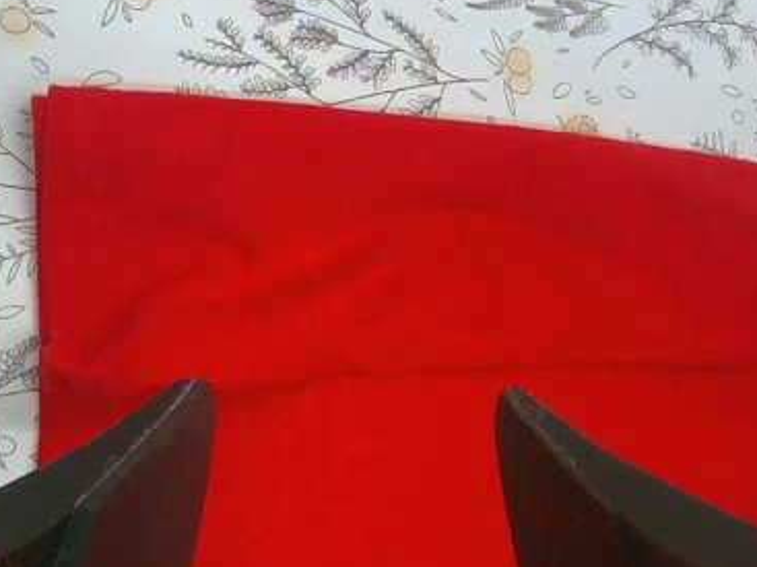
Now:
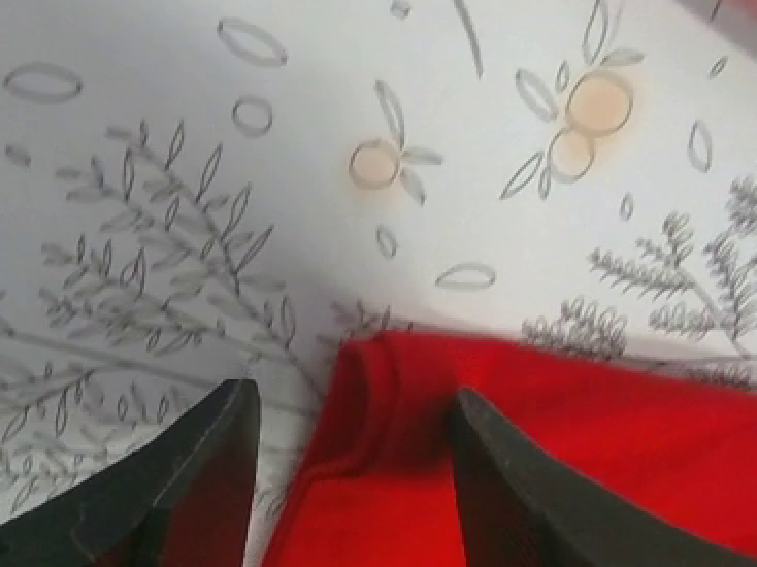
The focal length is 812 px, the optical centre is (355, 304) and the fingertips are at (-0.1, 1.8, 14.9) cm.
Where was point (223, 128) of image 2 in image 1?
out of view
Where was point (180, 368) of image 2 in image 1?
out of view
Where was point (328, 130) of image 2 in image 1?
out of view
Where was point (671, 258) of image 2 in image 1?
[234, 47]
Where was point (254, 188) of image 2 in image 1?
out of view
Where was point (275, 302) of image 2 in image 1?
out of view
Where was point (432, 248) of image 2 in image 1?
[71, 64]
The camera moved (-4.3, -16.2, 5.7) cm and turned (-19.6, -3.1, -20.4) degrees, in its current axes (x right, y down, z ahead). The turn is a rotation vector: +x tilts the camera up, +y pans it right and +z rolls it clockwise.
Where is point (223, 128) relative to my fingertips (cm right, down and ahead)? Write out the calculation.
In image 1: out of view, so can't triangulate
Depth ~ 13.0 cm
Right of the camera = (x - centre x) * depth / focal length = (223 - 355) * 13.0 / 812 = -2.1 cm
Down from the camera = (y - centre y) * depth / focal length = (128 - 304) * 13.0 / 812 = -2.8 cm
Offset = (right, down, depth) - fingertips = (-2.1, -2.8, 13.0) - (-0.1, 1.8, 14.9) = (-2.0, -4.6, -1.9) cm
If I closed now, would that point be between the fingertips? no
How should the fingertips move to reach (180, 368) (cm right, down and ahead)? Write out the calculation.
In image 1: out of view, so can't triangulate
Depth ~ 14.6 cm
Right of the camera = (x - centre x) * depth / focal length = (180 - 355) * 14.6 / 812 = -3.1 cm
Down from the camera = (y - centre y) * depth / focal length = (368 - 304) * 14.6 / 812 = 1.2 cm
Offset = (right, down, depth) - fingertips = (-3.1, 1.2, 14.6) - (-0.1, 1.8, 14.9) = (-3.0, -0.6, -0.3) cm
If I closed now, would that point be between the fingertips? maybe
